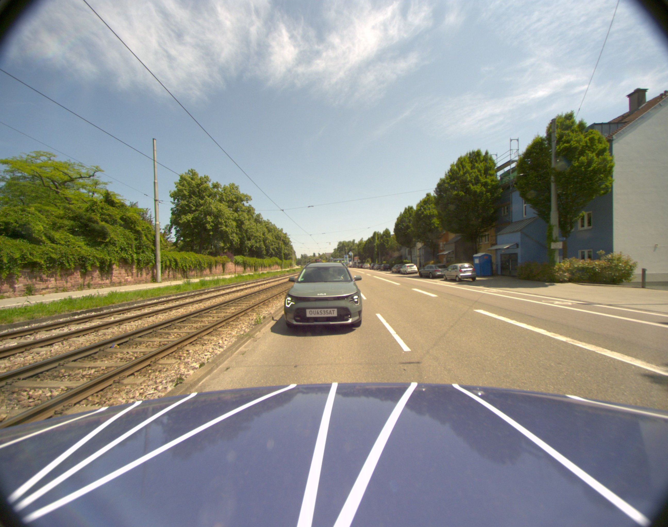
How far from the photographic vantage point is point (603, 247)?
51.8 ft

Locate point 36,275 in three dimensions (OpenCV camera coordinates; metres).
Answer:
(-14.50, 0.47, 11.40)

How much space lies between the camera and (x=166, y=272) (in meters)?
20.7

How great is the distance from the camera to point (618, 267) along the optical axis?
1455 cm

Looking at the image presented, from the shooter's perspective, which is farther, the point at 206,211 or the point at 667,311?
the point at 206,211

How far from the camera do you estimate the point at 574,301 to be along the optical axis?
32.5 ft

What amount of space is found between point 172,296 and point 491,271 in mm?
25285

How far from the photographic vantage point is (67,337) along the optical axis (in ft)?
20.0

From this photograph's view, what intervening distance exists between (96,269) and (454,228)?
30.3 meters

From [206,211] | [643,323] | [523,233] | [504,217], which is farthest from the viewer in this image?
[206,211]

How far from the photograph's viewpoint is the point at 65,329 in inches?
259

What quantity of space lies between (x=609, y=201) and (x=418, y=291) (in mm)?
14821

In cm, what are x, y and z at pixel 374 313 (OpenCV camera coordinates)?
(126, 154, 761)

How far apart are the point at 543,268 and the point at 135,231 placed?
28822 millimetres

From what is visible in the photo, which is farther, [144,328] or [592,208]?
[592,208]

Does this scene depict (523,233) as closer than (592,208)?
No

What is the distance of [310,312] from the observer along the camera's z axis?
15.8 ft

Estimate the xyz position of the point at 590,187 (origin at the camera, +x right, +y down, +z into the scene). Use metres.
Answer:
(14.79, -4.58, 13.62)

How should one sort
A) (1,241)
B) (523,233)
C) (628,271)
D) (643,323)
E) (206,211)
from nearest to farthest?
(643,323) < (1,241) < (628,271) < (523,233) < (206,211)

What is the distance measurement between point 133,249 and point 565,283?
29.3 m

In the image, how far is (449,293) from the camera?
39.3 ft

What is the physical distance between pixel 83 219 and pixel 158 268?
5.55m

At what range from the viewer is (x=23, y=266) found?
10.9 meters
